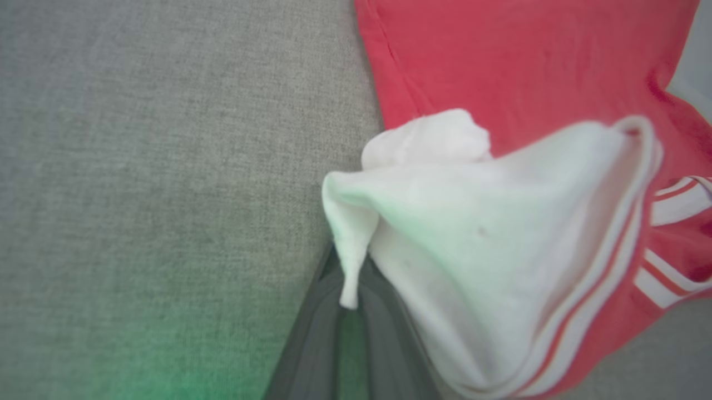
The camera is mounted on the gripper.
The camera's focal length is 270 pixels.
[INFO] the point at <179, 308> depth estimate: 8 cm
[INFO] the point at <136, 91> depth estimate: 10 cm
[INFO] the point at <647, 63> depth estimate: 19 cm
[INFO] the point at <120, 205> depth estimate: 8 cm
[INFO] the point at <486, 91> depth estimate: 14 cm
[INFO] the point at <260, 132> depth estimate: 10 cm
